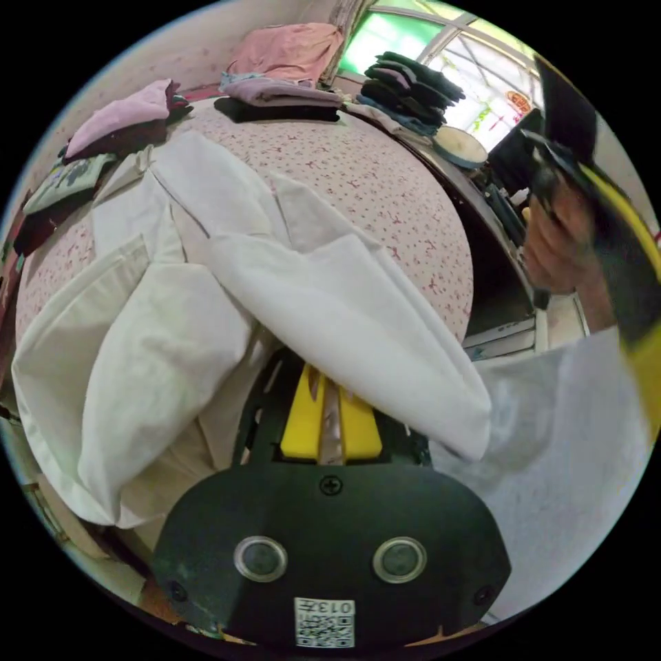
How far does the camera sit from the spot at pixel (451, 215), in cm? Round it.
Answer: That's 40 cm.
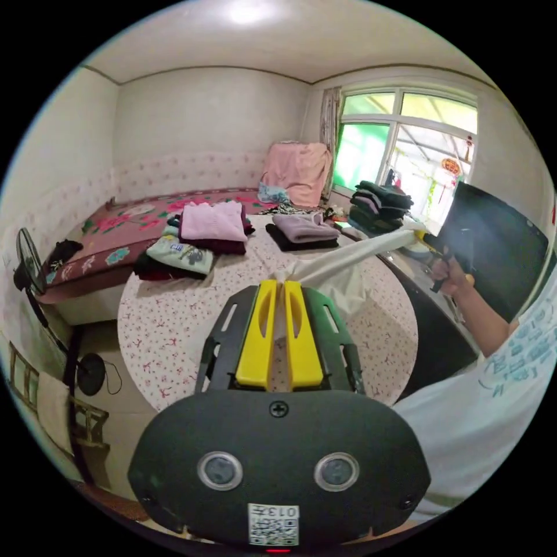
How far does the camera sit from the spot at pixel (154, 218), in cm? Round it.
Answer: That's 114 cm.
